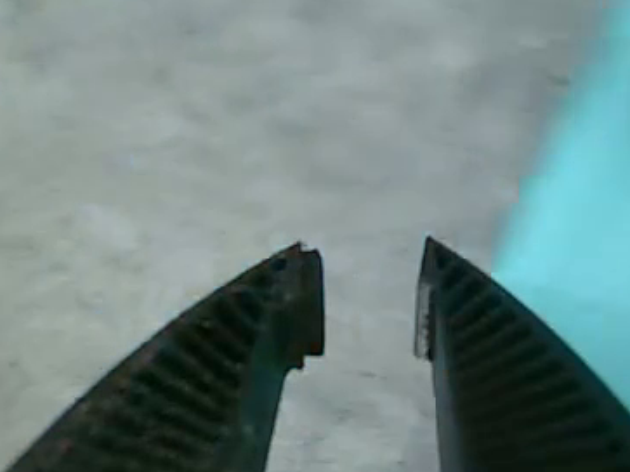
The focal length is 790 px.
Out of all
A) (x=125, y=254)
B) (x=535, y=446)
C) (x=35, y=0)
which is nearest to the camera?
(x=535, y=446)

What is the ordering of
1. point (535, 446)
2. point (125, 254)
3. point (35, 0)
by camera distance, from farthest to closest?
1. point (125, 254)
2. point (35, 0)
3. point (535, 446)

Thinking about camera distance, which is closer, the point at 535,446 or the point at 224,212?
the point at 535,446

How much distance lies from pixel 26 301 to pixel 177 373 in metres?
0.17

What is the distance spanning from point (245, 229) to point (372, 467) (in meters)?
0.10

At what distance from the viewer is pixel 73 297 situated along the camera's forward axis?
0.829 feet

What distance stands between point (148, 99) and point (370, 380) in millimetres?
112

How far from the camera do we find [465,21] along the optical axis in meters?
0.21

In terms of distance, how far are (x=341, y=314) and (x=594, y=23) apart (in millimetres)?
115

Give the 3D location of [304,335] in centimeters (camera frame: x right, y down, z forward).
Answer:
(-0.2, 1.6, 12.8)

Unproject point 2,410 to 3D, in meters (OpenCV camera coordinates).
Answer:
(-0.101, 0.056, 0.272)

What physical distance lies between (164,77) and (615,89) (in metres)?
0.12

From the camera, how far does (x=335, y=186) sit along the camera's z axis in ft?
0.76

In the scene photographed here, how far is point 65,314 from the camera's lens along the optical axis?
256mm

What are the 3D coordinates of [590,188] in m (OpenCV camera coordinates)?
(0.069, -0.012, 0.193)

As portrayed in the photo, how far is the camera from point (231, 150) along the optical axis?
228mm

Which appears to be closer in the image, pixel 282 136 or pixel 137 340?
pixel 282 136

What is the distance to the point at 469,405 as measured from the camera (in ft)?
0.32

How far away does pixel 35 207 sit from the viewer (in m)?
0.24

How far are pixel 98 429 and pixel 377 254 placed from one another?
151 millimetres

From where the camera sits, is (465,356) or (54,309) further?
(54,309)

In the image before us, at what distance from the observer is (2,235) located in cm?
24.5

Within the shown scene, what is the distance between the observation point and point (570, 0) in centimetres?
20.3
